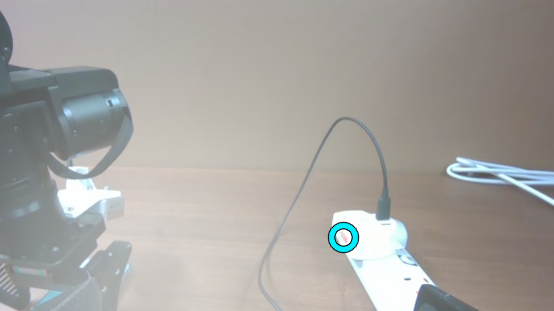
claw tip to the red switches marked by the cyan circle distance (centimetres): 31
